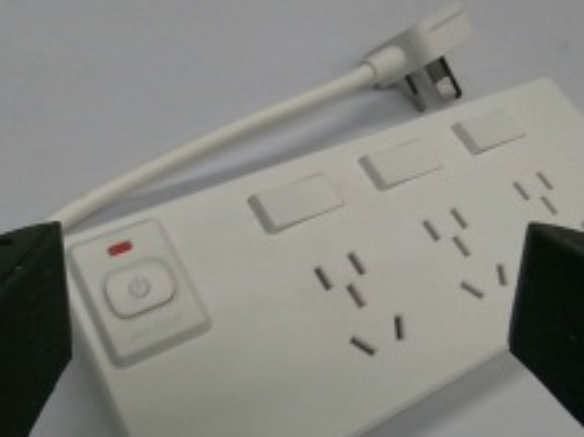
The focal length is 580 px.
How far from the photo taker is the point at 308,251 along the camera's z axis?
180 mm

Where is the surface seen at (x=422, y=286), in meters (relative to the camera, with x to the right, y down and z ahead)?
(0.041, 0.022, 0.184)

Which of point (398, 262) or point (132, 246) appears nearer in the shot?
point (132, 246)

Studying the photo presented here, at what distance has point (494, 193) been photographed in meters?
0.212

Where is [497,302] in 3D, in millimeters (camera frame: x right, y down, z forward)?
(65, 27, 188)

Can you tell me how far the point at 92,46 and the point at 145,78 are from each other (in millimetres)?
26

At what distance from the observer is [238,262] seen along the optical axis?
17.2 cm

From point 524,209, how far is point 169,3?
0.171 meters

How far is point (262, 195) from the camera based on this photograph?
186 millimetres

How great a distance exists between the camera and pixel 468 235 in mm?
199

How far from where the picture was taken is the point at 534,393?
8.06 inches

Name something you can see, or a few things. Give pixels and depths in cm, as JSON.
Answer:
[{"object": "power strip", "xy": [380, 318], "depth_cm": 17.4}]

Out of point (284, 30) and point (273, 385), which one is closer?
point (273, 385)

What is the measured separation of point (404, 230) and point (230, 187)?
59 millimetres

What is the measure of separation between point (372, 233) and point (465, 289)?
34 millimetres

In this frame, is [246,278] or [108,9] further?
[108,9]

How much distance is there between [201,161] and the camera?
0.718 ft

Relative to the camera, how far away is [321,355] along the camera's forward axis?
0.536 ft
